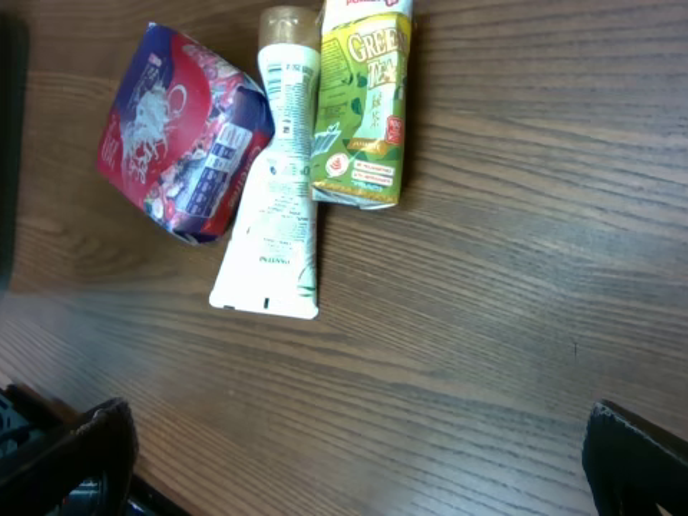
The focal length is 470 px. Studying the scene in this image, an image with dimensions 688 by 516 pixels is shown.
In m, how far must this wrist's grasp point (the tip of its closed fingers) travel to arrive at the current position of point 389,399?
0.23

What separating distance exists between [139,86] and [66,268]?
0.25 metres

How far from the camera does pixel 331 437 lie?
340 millimetres

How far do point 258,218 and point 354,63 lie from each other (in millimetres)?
120

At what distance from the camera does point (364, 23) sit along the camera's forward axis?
27.2cm

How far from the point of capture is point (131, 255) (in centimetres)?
45.4

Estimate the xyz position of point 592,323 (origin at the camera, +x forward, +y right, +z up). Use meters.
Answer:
(0.255, 0.139, -0.037)

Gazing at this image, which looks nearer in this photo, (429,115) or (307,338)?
(429,115)

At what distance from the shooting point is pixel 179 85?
33.6 cm

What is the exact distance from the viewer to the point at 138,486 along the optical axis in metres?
0.45

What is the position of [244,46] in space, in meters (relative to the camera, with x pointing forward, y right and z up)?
(0.384, -0.082, 0.175)

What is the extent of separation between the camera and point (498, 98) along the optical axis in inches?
11.11

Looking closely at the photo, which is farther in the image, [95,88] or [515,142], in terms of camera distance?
[95,88]

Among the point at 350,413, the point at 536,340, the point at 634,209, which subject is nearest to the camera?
the point at 634,209

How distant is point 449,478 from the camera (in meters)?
0.30

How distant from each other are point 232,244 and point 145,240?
158mm

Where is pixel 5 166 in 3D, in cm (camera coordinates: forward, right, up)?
(55.8, -40.2, 10.8)

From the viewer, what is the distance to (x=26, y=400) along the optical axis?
53.3 cm

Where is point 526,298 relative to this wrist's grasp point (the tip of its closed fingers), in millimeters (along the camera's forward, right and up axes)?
(178, 106, 10)

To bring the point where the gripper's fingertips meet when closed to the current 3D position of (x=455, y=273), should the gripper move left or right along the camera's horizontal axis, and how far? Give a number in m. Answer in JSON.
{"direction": "right", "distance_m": 0.069}

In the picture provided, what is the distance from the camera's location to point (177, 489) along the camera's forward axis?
422mm

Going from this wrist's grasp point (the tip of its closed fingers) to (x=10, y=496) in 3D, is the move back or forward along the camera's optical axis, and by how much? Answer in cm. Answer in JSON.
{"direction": "back", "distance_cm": 3.1}

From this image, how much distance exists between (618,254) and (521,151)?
0.08m

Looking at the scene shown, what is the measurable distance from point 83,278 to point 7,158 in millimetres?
199

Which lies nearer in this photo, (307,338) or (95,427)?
(95,427)

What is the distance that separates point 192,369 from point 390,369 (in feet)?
0.63

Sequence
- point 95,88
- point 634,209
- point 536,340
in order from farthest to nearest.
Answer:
point 95,88 > point 536,340 > point 634,209
